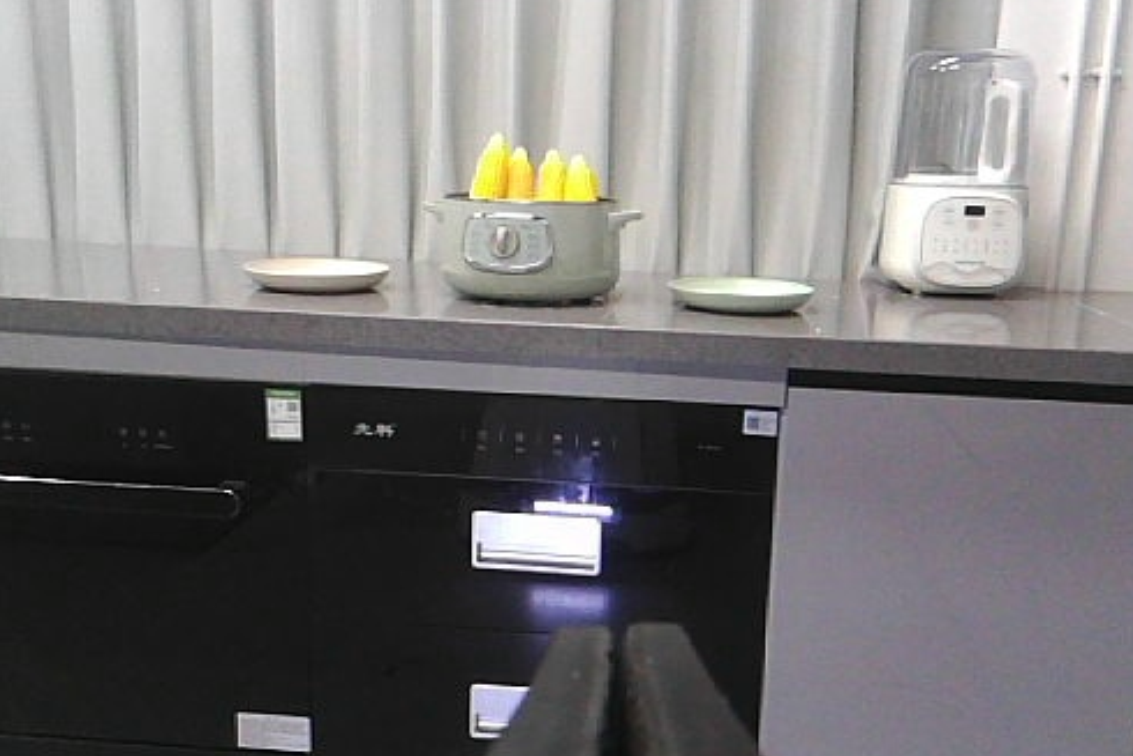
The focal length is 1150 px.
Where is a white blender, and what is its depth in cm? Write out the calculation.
Location: (958, 193)
Edge pixels: (949, 291), (962, 54)
Apparent span = √((962 − 949)² + (291 − 54)²) = 237 px
Physical span ≈ 35.6 cm
Distance = focal length × physical span ÷ apparent span = 1150 × 35.6 ÷ 237 = 172.7 cm
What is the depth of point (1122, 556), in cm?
138.7
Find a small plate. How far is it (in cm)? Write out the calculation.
Location: (717, 292)
Edge pixels: (676, 295), (810, 295)
Apparent span = 810 − 676 = 134 px
Physical span ≈ 17.4 cm
Distance = focal length × physical span ÷ apparent span = 1150 × 17.4 ÷ 134 = 149.3 cm
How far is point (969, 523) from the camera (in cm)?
139.2
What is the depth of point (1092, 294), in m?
1.863
